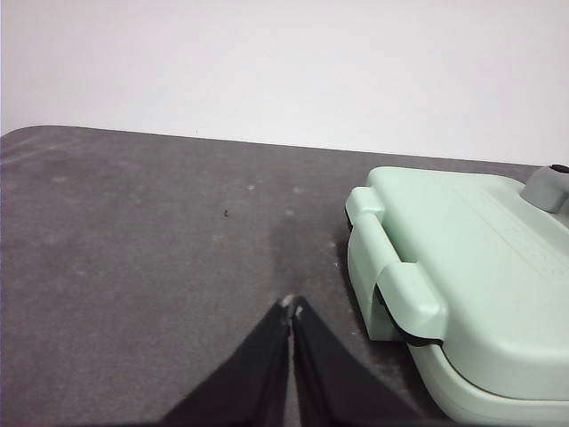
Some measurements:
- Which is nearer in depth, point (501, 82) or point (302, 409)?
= point (302, 409)
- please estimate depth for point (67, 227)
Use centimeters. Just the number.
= 40.4
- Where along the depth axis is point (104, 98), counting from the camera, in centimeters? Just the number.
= 66.0
